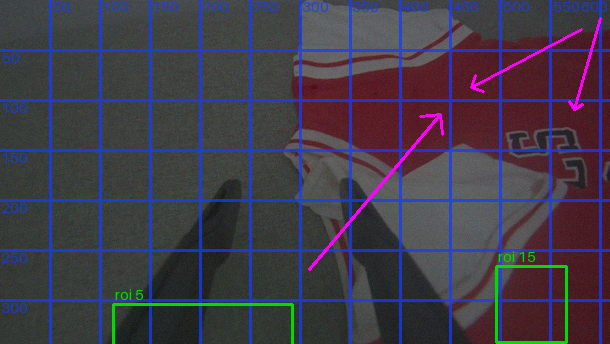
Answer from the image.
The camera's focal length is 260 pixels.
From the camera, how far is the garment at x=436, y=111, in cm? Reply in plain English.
In this image, the depth of the garment at x=436, y=111 is roughly 19.5 centimeters.

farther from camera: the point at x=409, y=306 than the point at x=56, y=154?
No.

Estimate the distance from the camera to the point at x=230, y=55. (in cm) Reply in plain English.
The camera sees the point at x=230, y=55 at a depth of 21.9 centimeters.

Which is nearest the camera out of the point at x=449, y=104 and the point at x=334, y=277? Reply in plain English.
The nearer to the camera, of the point at x=449, y=104 and the point at x=334, y=277, is the point at x=334, y=277.

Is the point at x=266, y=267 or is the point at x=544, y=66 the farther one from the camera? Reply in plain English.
Ranking the point at x=266, y=267 and the point at x=544, y=66 by depth, the farther comes out as the point at x=544, y=66.

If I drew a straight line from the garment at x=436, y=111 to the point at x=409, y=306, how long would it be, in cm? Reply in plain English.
The 3D distance between the garment at x=436, y=111 and the point at x=409, y=306 comes to 17.4 centimeters.

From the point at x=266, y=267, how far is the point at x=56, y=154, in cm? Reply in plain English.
The point at x=266, y=267 and the point at x=56, y=154 sit about 16.5 centimeters from each other.

